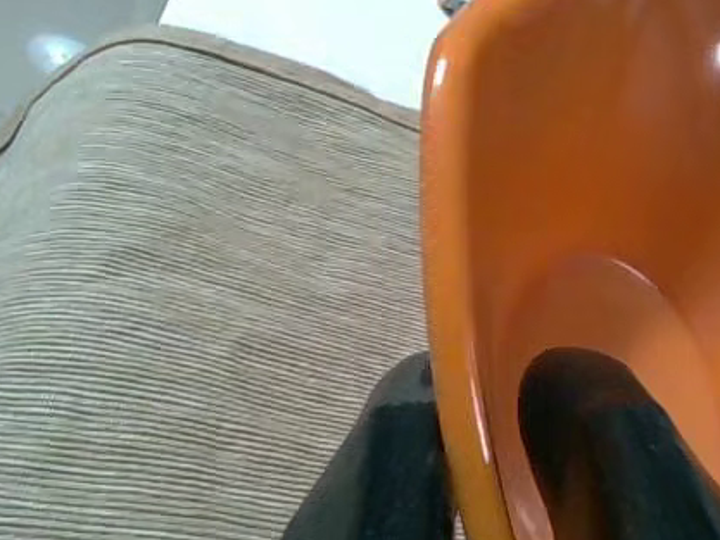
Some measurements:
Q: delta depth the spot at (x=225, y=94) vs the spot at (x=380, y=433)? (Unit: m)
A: 0.144 m farther.
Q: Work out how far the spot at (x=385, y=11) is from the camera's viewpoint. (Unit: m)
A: Around 0.289 m.
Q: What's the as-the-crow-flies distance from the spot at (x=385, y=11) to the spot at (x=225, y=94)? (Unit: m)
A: They're about 0.105 m apart.
